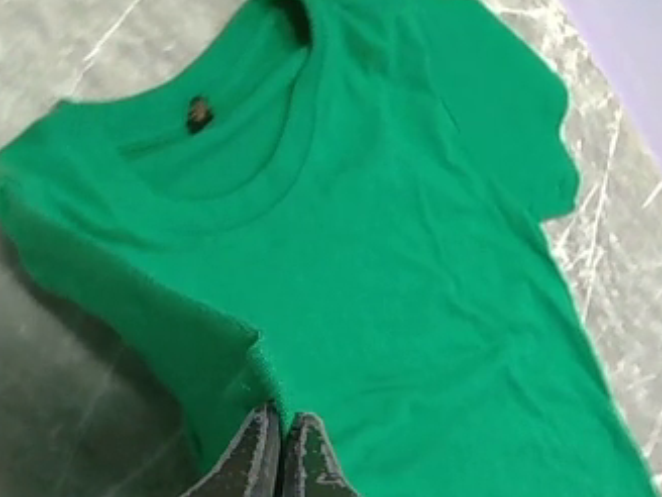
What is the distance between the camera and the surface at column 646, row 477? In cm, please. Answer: 63
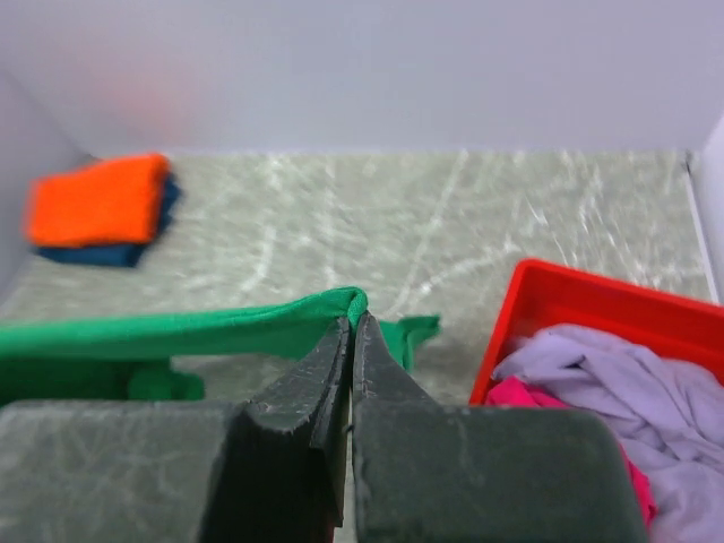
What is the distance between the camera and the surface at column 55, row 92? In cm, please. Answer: 83
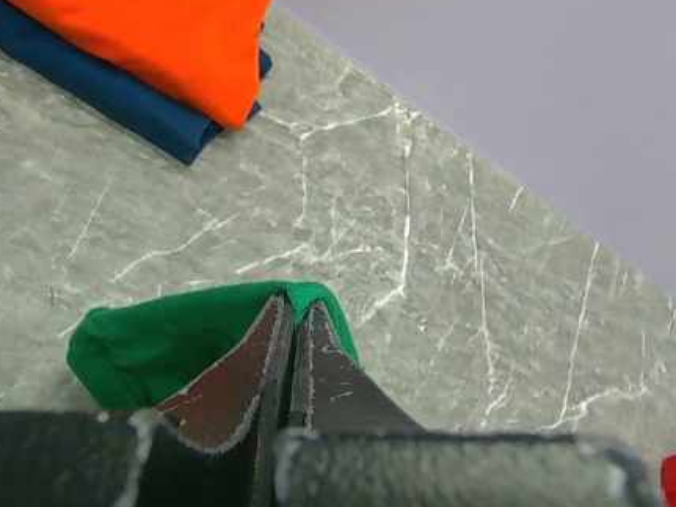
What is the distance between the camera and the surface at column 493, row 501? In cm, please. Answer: 3
